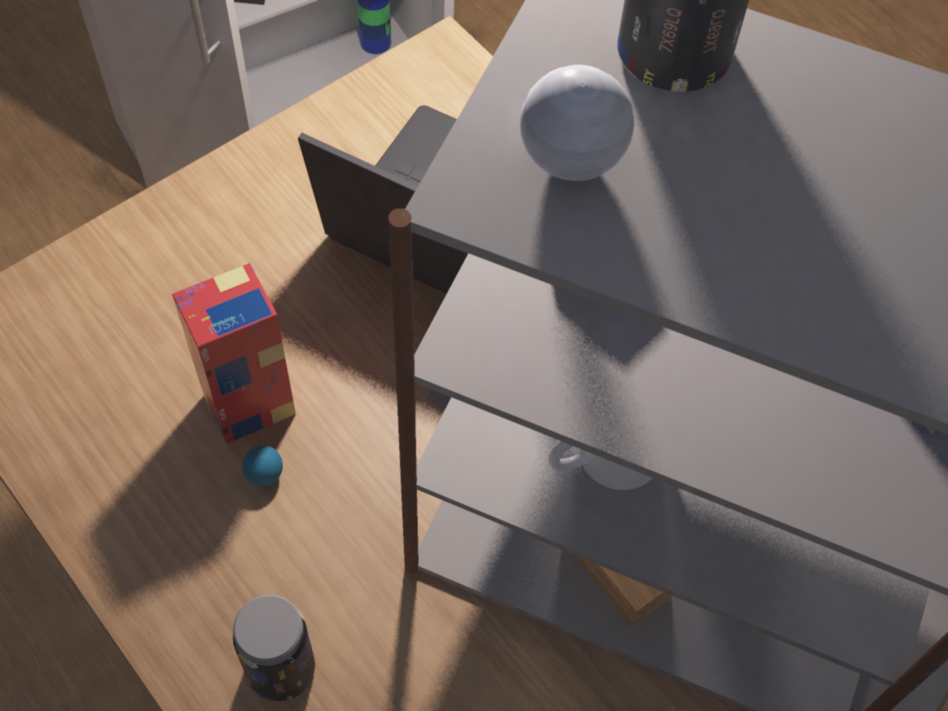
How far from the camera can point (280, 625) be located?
1116mm

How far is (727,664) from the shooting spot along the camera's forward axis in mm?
1219

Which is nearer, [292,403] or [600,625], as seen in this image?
[600,625]

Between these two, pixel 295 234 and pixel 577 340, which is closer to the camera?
pixel 577 340

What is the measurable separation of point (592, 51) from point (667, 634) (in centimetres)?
60.4

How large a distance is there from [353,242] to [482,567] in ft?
1.28

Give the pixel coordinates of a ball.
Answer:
(262, 465)

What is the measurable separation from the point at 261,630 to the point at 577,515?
0.28 meters

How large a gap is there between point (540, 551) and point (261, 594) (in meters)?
0.27

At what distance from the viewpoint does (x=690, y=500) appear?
1098 mm

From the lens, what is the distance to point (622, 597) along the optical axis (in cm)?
121.1

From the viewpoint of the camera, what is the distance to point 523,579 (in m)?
1.25

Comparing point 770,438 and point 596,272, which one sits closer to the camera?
point 596,272

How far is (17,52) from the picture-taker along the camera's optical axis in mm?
2513

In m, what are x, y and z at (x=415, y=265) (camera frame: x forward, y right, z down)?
(1.398, -0.061, -0.095)

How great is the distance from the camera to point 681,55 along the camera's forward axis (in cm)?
79.9

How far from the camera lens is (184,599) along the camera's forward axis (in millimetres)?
1248

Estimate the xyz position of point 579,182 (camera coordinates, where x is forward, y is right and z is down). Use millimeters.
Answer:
(795, 63, -104)
